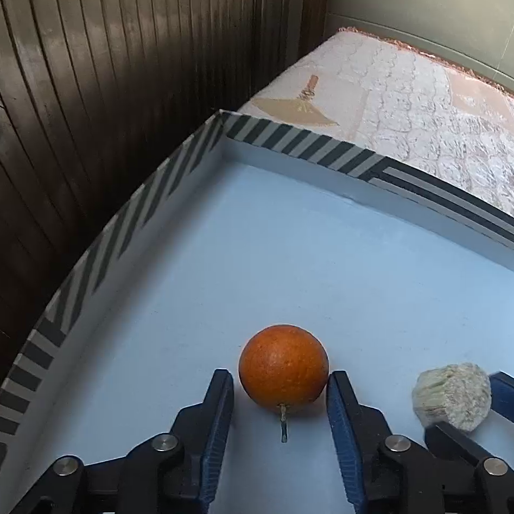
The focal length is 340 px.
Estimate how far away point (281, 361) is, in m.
0.106
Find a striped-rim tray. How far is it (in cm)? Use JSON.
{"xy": [445, 203], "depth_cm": 16.5}
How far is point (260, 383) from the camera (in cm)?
10.7
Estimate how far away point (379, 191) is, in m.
0.178
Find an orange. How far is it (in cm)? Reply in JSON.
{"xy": [284, 374], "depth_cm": 10.5}
